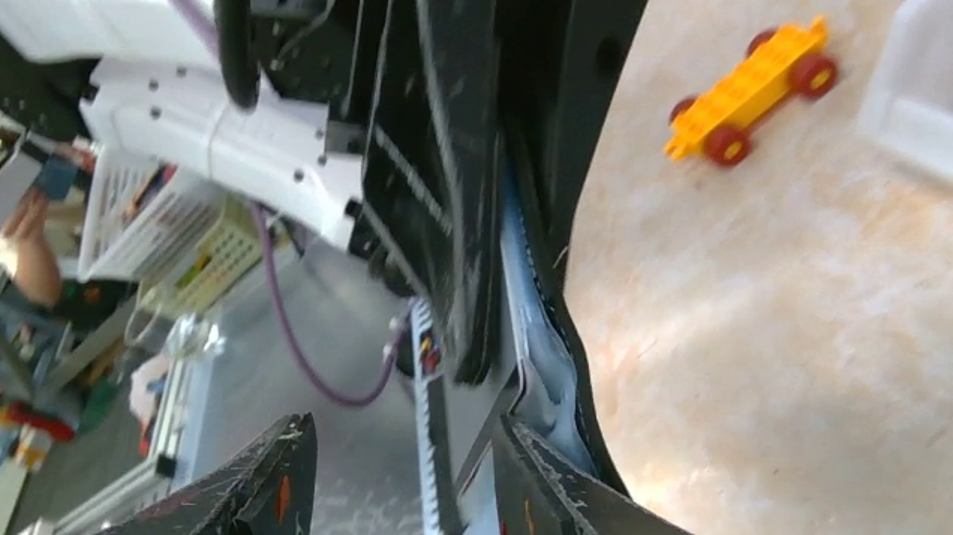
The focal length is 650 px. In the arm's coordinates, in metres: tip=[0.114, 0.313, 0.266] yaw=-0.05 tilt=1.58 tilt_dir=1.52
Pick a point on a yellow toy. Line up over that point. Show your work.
Yellow toy: pixel (784, 68)
Going straight down, the gripper lands at: (461, 467)
Gap right in the image ≈ 0.137 m
Gap up in the image ≈ 0.317 m
Image right, in the arm's axes = (cos(yaw), sin(yaw)) = (cos(-0.05), sin(-0.05)) = (0.999, -0.050)
Image up, in the arm's axes = (-sin(yaw), cos(yaw)) = (0.050, 0.999)
Move = gap right · image right + gap up · image up = 0.137 · (0.999, -0.050) + 0.317 · (0.050, 0.999) = (0.153, 0.310) m
Target = tip + move = (0.114, 0.313) + (0.153, 0.310) = (0.267, 0.623) m
Length of the move = √(0.153² + 0.310²) = 0.346 m
Already lined up (within 0.02 m)? 0.346 ≥ 0.02, so no
